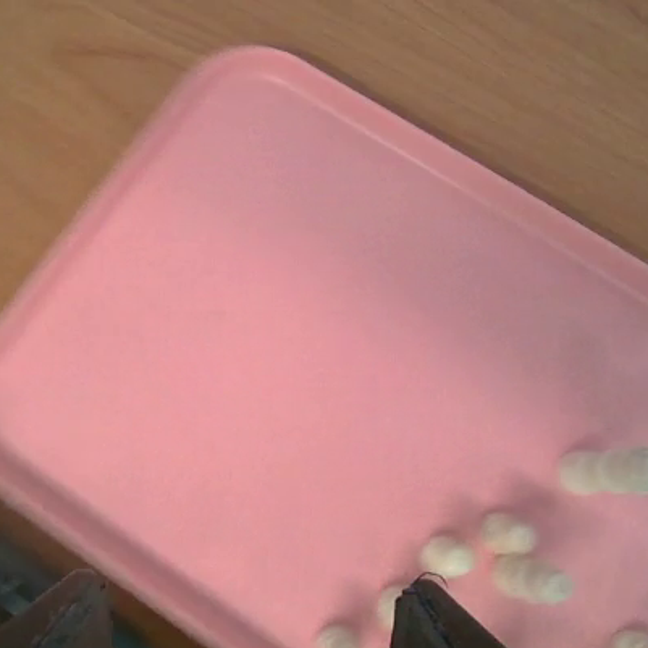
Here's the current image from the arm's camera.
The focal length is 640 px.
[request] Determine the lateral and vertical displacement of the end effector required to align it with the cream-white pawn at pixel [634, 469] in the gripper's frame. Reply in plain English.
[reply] In the gripper's own frame, pointing the fingers straight at the cream-white pawn at pixel [634, 469] calls for a shift of 4.9 inches right and 1.7 inches down.
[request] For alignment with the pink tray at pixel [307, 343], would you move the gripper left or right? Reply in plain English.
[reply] From the hand's current position, the pink tray at pixel [307, 343] is to the right.
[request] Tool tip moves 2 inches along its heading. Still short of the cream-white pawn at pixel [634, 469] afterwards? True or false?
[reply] True
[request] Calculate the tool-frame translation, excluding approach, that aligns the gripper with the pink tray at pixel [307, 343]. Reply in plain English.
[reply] The in-plane displacement from the gripper axis to the pink tray at pixel [307, 343] amounts to 0.8 inches right and 1.0 inches down.
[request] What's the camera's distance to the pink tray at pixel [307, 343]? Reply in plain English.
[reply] The scene depth at the pink tray at pixel [307, 343] is 10.4 inches.
